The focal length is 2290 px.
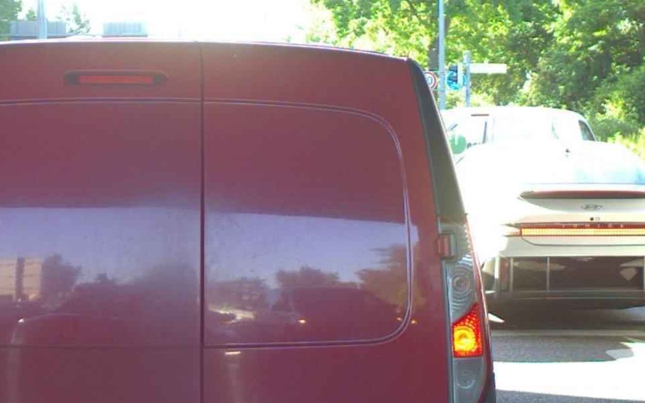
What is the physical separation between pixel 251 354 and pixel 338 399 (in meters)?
0.22

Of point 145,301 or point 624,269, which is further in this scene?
point 624,269

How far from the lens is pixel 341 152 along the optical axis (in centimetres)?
516

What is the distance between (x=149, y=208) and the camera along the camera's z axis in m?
5.08

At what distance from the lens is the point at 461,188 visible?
5.18m

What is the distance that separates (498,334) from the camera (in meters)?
5.23

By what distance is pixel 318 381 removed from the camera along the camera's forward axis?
5098 mm

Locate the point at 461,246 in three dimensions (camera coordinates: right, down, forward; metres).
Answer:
(0.31, 0.10, 5.20)

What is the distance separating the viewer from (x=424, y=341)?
5.17 m

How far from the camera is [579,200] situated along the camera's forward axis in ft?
58.1

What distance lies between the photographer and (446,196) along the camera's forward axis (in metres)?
5.18

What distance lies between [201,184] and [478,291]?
2.20ft

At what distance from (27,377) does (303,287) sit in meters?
0.64

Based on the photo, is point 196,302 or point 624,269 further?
point 624,269

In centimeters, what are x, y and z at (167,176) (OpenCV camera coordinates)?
(-35, -6, 511)

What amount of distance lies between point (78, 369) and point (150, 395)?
0.17 meters

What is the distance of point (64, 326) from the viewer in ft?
16.6

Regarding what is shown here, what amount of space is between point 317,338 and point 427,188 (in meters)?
0.43

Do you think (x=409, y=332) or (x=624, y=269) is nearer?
(x=409, y=332)

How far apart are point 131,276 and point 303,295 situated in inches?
15.2

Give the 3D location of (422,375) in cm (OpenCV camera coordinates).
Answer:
(23, 39, 516)
